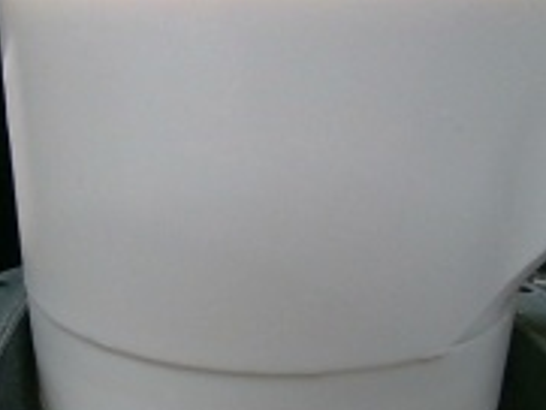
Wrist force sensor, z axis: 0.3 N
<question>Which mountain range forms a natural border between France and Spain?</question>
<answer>The Pyrenees</answer>
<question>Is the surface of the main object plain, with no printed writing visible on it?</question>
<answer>Yes, it is plain.</answer>
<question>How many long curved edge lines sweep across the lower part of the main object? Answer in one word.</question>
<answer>One</answer>
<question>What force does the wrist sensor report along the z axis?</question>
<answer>0.3 N</answer>
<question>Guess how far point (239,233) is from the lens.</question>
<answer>about 0.054 meters</answer>
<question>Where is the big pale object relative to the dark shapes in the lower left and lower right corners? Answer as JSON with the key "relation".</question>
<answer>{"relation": "between"}</answer>
